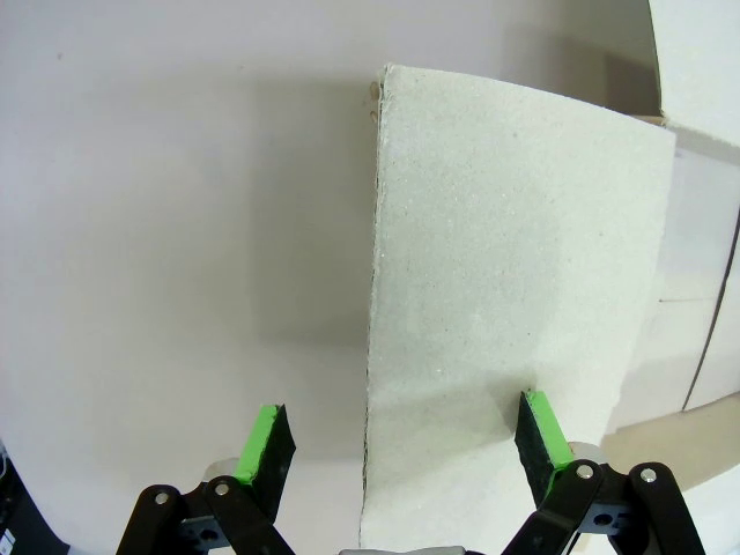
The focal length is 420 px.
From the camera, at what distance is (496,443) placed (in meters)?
0.151

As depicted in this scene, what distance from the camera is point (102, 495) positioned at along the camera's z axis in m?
0.286

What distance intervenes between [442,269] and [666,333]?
0.962ft

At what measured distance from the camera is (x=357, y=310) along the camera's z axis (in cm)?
25.4

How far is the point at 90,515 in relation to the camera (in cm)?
29.4

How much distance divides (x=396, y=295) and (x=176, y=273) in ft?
0.532

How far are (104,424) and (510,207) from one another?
1.017ft

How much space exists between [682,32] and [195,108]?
254 millimetres

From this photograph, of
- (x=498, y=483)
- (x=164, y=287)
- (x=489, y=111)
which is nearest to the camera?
(x=489, y=111)

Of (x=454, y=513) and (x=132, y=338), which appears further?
(x=132, y=338)

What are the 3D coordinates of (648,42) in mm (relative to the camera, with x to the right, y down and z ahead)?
(197, -171, 214)

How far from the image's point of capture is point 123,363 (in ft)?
0.811

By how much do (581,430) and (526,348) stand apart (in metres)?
0.057

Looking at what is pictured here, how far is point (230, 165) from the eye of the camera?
21.6cm

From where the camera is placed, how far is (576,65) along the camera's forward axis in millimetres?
217

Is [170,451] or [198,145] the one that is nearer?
[198,145]

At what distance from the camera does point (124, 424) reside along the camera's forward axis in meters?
0.263

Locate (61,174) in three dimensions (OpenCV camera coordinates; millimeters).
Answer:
(-188, -67, 201)

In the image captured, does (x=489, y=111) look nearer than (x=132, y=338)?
Yes

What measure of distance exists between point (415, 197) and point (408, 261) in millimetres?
19

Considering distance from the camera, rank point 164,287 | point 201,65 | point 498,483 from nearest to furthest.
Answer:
point 498,483 < point 201,65 < point 164,287

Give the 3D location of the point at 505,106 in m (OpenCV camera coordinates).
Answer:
(0.041, -0.053, 0.114)

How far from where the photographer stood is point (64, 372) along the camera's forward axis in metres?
0.244
